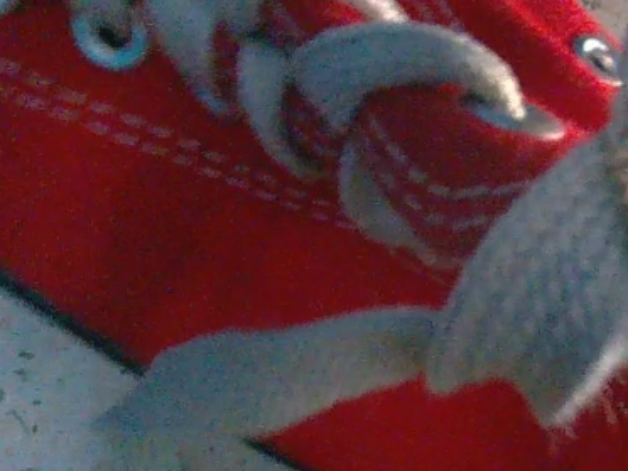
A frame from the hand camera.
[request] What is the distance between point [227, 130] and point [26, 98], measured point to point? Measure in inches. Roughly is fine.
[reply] 1 in.
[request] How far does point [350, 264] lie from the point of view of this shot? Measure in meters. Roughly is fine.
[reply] 0.08 m.
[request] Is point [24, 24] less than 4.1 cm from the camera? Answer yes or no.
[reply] No.
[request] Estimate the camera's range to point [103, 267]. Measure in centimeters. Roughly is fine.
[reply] 8 cm.
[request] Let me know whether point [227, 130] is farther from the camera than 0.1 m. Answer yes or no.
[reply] No.
